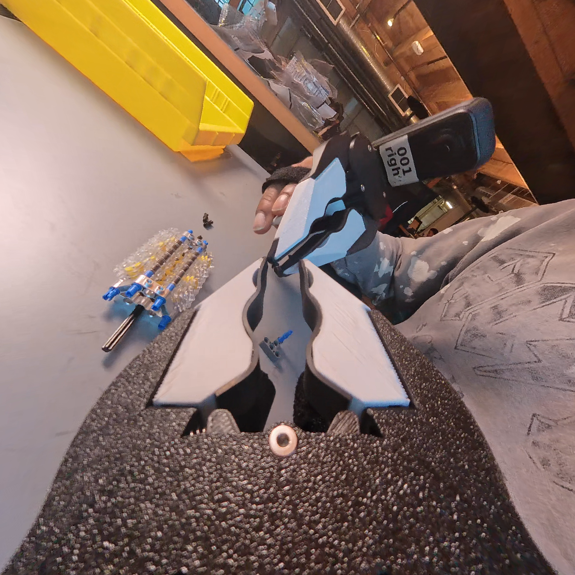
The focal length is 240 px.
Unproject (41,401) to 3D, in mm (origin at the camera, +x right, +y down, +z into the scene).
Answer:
(-111, 51, 108)

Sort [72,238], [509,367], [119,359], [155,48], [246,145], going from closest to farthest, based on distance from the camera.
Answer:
[119,359] < [72,238] < [509,367] < [155,48] < [246,145]

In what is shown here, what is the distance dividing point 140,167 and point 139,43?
0.485 feet

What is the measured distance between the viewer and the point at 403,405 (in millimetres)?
63

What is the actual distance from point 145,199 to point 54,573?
0.270m

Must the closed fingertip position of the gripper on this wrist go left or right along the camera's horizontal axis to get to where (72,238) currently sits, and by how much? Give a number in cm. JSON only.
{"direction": "left", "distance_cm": 14.8}

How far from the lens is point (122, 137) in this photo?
28.4 centimetres

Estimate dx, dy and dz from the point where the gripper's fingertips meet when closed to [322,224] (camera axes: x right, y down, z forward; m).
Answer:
(0.030, -0.039, 0.054)

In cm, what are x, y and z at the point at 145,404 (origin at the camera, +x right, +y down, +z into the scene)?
(-3.7, 3.0, 6.3)

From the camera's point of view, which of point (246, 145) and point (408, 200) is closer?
point (246, 145)

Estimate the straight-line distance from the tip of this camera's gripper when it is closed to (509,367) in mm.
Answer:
212

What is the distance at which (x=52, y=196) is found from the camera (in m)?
0.176

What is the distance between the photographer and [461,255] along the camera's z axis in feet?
1.134

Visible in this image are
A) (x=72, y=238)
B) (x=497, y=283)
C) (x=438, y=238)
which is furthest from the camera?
(x=438, y=238)

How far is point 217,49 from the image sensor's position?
0.501 meters

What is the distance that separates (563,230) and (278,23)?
22.045ft

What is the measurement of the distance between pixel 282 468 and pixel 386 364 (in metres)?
0.042

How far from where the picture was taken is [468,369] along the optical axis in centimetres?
22.9

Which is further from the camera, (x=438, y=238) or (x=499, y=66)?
(x=499, y=66)

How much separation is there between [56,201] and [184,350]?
18.6 centimetres

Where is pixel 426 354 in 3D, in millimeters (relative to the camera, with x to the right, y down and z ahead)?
(161, 78, 279)

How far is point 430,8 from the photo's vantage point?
2928 mm

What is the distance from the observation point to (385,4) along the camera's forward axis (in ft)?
14.681

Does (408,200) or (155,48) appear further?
(408,200)

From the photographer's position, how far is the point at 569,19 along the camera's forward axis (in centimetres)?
254.7

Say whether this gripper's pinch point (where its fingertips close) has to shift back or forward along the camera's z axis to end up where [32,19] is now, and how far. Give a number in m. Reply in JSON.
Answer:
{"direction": "forward", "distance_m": 0.138}

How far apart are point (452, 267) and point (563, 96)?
4478 millimetres
